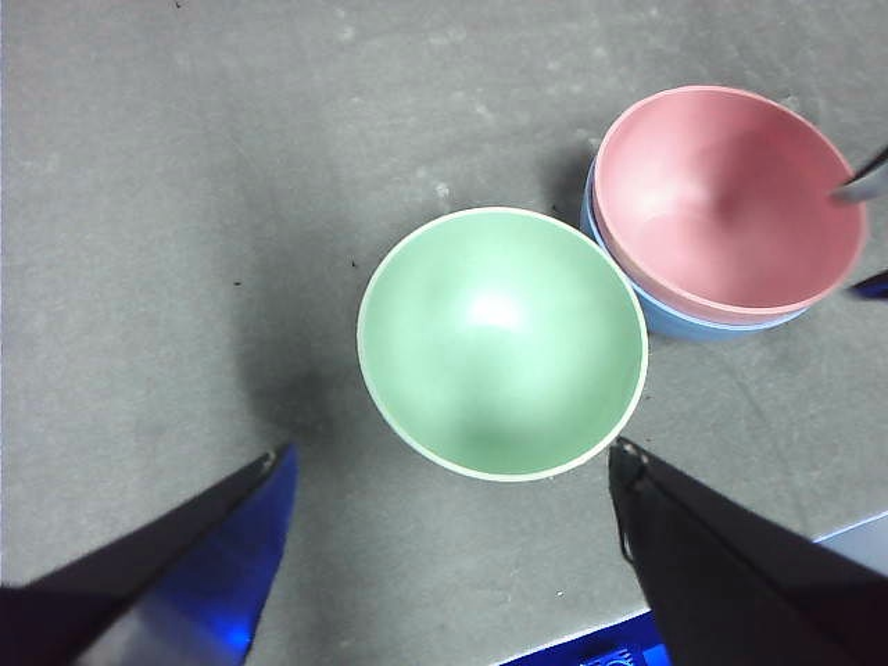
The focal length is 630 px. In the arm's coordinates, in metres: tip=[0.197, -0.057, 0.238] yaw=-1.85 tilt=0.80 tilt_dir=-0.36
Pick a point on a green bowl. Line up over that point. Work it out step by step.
Green bowl: at (504, 340)
Where the gripper would land: (422, 565)
Offset right in the image ≈ 0.049 m
Offset up in the image ≈ 0.131 m
Image right, in the arm's axes = (cos(yaw), sin(yaw)) = (cos(-1.85), sin(-1.85)) = (-0.276, -0.961)
Image up, in the arm's axes = (-sin(yaw), cos(yaw)) = (0.961, -0.276)
Move = offset right × image right + offset up × image up = 0.049 × (-0.276, -0.961) + 0.131 × (0.961, -0.276) = (0.112, -0.083) m
Target = tip + move = (0.197, -0.057) + (0.112, -0.083) = (0.309, -0.140) m
Length of the move = √(0.112² + (-0.083)²) = 0.139 m
Already lined up (within 0.02 m)? 0.139 ≥ 0.02, so no
